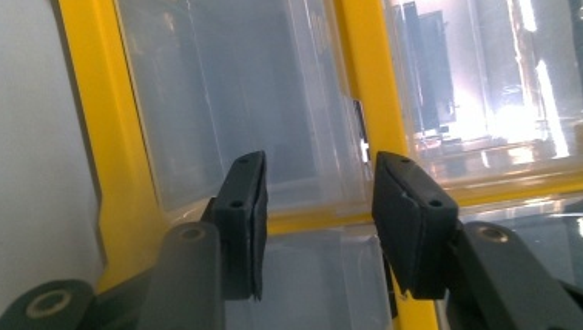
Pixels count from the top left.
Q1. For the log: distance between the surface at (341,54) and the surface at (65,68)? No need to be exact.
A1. 11 cm.

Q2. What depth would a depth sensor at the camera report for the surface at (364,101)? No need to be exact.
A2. 11 cm.

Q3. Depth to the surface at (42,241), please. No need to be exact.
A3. 11 cm.

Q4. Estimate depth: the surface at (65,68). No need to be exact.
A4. 13 cm.

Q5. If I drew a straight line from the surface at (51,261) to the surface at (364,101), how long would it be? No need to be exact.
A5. 12 cm.

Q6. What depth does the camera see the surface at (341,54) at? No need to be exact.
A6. 11 cm.

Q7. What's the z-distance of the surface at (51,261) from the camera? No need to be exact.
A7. 11 cm.

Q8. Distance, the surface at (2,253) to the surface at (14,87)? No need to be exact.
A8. 5 cm.

